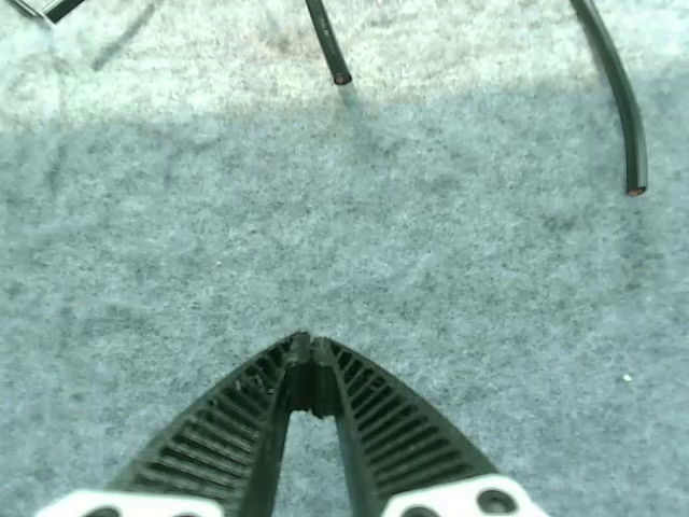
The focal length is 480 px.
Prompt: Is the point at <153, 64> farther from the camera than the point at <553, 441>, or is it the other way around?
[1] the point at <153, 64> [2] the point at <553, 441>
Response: 1

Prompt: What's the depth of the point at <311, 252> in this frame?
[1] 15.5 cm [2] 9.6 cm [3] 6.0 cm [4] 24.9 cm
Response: 1

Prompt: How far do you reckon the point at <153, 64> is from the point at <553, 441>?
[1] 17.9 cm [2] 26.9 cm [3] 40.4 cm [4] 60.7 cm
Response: 1

